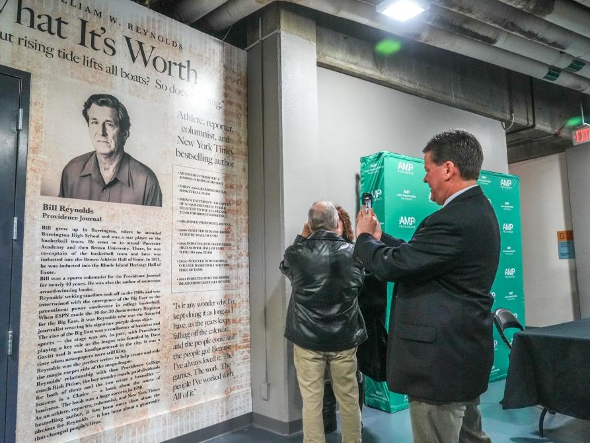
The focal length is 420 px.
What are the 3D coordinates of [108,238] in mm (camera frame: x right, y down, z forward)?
(-1127, 102, 2548)

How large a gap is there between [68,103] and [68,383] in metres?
1.60

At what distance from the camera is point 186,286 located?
9.47 ft

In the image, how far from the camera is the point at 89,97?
2.56m

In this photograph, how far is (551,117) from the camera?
5990mm

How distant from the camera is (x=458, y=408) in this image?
1.43 m

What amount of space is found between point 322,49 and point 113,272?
2.54 m

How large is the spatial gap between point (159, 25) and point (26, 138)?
4.01 ft

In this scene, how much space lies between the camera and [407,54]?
442 centimetres

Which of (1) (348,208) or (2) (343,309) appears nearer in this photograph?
(2) (343,309)

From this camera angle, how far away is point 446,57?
15.8 ft

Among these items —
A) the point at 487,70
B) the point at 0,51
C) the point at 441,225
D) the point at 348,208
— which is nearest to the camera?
the point at 441,225

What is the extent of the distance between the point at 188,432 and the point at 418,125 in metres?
3.58

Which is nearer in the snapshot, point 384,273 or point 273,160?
point 384,273

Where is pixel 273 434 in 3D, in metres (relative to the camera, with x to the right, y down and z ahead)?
(-0.15, 1.50, 2.96)

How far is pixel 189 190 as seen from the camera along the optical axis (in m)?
2.97

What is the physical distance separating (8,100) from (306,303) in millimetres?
1966

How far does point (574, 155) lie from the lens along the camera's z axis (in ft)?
21.6

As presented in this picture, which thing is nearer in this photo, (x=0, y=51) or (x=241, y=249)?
(x=0, y=51)

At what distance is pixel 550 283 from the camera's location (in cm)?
677

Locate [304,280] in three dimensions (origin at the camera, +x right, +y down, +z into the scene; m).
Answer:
(0.05, 0.34, 2.45)

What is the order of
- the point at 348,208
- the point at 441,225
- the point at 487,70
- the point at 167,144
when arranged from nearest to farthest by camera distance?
the point at 441,225 → the point at 167,144 → the point at 348,208 → the point at 487,70

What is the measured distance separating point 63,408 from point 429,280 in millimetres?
2106
